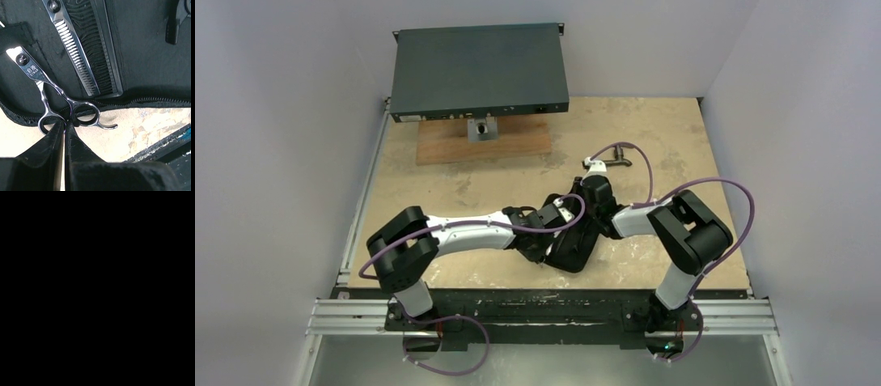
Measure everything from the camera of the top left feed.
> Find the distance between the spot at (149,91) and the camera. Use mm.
152 mm.
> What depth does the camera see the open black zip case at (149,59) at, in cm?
13.7 cm.
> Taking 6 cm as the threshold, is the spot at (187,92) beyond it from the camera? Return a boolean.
True
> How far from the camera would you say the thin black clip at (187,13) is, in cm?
12.0 cm.
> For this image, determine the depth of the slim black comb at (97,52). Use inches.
5.0 in.
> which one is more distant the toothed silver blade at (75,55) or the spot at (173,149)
The spot at (173,149).
